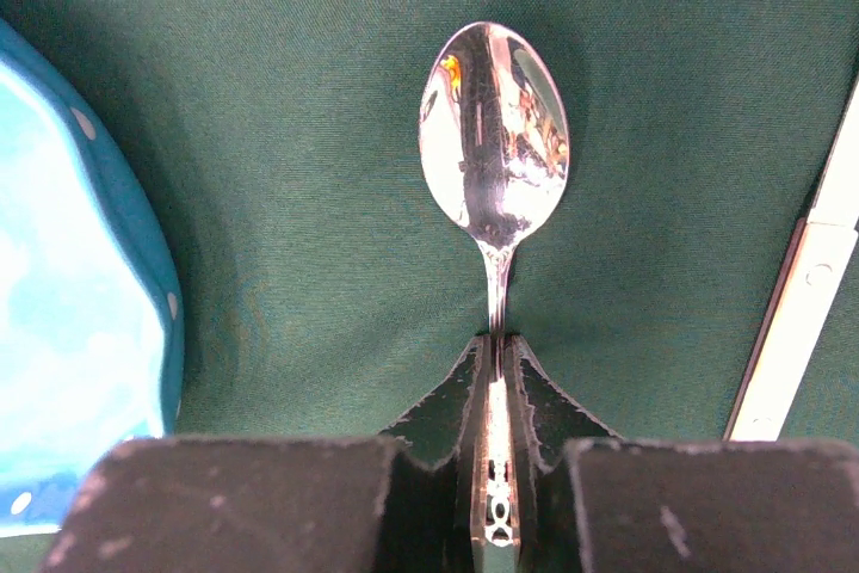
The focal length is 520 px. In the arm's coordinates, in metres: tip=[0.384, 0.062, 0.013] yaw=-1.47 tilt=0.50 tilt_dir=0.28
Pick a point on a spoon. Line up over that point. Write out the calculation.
Spoon: pixel (493, 130)
Where the gripper would land: (498, 343)
Offset right in the picture: about 0.002 m
Offset up in the picture: about 0.061 m
Picture right, in the arm's axes = (cos(yaw), sin(yaw)) = (cos(-1.47), sin(-1.47)) = (0.101, -0.995)
Picture up, in the arm's axes = (-sin(yaw), cos(yaw)) = (0.995, 0.101)
Move = offset right * picture right + offset up * picture up = 0.002 * (0.101, -0.995) + 0.061 * (0.995, 0.101) = (0.061, 0.004) m
Goal = tip + move = (0.384, 0.062) + (0.061, 0.004) = (0.445, 0.066) m
Distance to move = sqrt(0.061^2 + 0.004^2) = 0.061 m
Lined up already (within 0.02 m)? 0.061 >= 0.02, so no
